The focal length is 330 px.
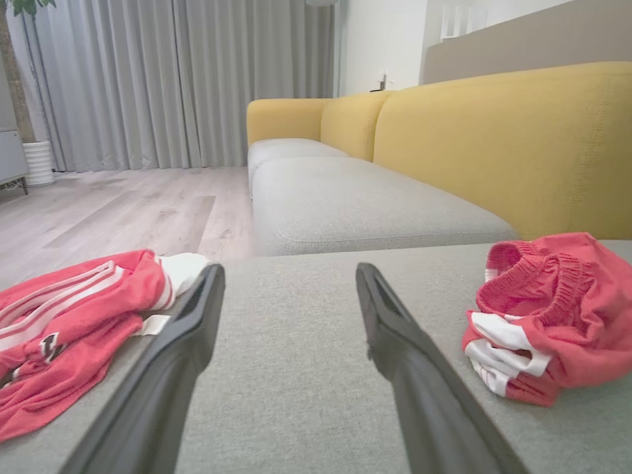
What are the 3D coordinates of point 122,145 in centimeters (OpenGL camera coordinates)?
(-204.5, 96.8, -335.6)

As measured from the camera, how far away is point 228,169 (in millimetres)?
3476

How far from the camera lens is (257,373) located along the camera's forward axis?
9.96 inches

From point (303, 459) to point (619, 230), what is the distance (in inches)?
33.22

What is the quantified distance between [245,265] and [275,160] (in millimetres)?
1179

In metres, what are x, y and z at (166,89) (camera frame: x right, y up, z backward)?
(-1.510, 1.506, -3.277)

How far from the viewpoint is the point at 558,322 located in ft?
0.823

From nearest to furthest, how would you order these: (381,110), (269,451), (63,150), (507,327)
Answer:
(269,451) → (507,327) → (381,110) → (63,150)

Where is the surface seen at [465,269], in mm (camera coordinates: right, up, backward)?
(186, -41, -426)

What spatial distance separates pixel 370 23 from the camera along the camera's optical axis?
247.6 centimetres

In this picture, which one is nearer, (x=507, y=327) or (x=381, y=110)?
(x=507, y=327)

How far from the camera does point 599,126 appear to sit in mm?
660

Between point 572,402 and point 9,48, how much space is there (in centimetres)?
368.8

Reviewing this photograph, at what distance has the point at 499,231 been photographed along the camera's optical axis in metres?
0.750

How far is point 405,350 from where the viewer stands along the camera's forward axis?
0.250 feet

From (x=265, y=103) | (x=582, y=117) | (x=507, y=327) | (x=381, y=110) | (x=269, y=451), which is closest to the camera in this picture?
(x=269, y=451)

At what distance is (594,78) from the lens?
26.67 inches

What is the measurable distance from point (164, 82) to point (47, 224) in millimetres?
2124

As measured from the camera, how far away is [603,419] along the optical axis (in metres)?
0.225

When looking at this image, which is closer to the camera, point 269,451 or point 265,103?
point 269,451

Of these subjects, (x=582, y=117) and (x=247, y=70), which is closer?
(x=582, y=117)

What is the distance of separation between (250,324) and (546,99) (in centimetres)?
81.8

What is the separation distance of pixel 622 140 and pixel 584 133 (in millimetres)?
65
